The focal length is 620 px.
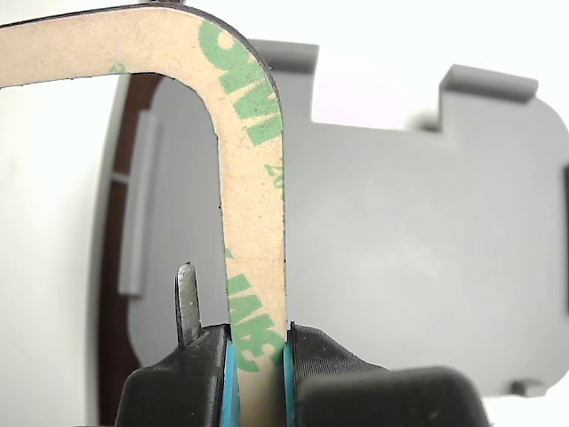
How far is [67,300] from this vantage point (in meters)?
0.33

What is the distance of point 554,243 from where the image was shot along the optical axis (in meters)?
0.32

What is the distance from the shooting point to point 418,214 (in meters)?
0.32

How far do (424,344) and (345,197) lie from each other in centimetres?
8.9

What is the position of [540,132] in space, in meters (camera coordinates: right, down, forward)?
(0.145, -0.056, 0.330)

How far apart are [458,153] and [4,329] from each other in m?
0.28

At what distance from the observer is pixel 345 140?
33.0 centimetres

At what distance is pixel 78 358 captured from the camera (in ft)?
1.06

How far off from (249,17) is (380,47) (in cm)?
8.7

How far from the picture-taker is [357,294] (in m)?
0.32

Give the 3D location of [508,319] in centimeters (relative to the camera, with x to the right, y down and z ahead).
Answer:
(11.6, 5.0, 31.2)

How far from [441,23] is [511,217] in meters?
0.14

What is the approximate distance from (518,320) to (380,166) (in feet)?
0.38

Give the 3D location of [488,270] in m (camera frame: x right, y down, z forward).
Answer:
(0.105, 0.023, 0.317)

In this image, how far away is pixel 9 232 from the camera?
33.4cm

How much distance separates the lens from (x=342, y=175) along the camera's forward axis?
32.7 cm

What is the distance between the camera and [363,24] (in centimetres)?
37.5

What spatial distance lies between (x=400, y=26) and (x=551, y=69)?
0.368 ft
